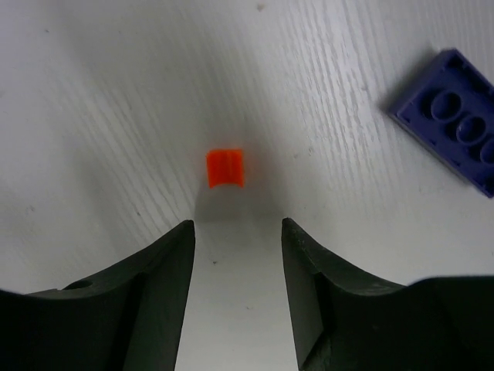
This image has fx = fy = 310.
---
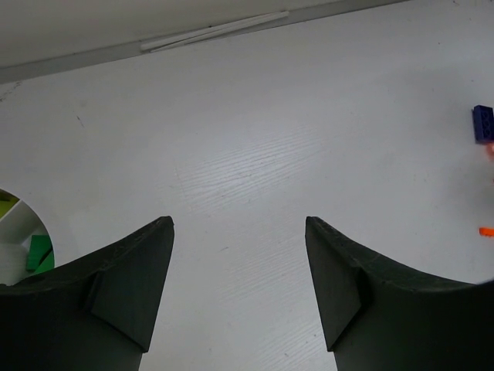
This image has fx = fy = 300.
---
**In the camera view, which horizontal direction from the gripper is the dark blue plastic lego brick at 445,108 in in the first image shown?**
Right.

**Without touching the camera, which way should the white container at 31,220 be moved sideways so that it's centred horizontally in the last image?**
Right.

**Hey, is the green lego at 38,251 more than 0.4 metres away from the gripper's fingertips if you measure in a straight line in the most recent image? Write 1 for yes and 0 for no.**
0

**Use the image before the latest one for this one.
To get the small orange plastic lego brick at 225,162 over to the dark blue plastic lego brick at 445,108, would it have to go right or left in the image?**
Right.

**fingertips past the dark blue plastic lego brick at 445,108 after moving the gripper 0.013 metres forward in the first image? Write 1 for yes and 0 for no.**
0

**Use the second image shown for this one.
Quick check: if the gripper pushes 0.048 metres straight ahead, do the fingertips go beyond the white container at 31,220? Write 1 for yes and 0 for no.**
0

